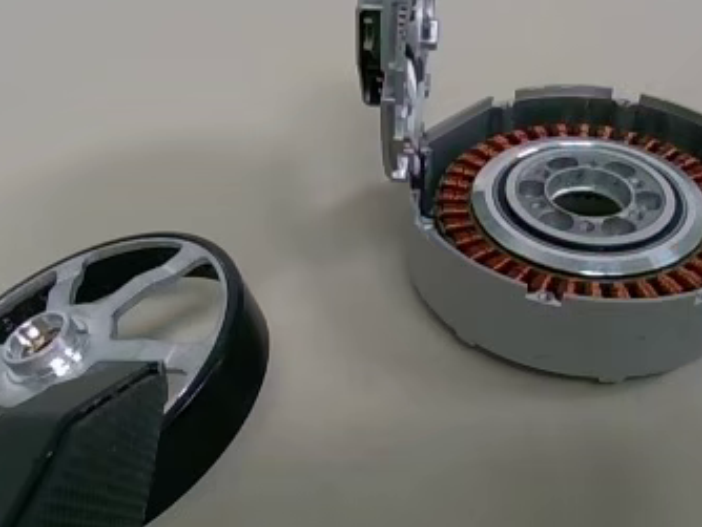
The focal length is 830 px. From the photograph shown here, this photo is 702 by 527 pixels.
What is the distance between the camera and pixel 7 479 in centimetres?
6.7

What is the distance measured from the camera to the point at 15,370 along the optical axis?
0.18 m

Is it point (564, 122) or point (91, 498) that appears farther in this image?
point (564, 122)

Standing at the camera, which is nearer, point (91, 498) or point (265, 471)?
point (91, 498)

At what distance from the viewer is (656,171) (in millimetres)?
213

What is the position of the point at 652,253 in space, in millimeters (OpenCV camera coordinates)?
(69, -2, 189)

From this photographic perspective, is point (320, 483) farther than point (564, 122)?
No

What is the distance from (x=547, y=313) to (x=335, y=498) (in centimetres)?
6.1

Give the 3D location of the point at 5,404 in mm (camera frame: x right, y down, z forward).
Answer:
(-74, 30, 177)

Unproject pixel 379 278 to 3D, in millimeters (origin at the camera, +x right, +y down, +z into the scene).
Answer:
(7, 4, 218)

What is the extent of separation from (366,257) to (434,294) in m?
0.03

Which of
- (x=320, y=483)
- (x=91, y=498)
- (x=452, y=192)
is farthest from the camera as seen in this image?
(x=452, y=192)

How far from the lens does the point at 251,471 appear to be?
171 millimetres

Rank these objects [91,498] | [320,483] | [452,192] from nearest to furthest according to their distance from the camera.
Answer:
[91,498] < [320,483] < [452,192]

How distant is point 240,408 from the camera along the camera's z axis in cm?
17.7

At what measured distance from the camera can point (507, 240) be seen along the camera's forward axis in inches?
7.72

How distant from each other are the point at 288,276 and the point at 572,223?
73 millimetres

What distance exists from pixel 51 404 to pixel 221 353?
88 mm

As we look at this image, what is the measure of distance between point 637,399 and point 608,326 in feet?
0.07

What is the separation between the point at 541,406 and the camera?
0.18m

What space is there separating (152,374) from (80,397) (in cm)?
1.8

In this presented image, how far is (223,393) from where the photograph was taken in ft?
0.56

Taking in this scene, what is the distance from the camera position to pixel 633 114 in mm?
233
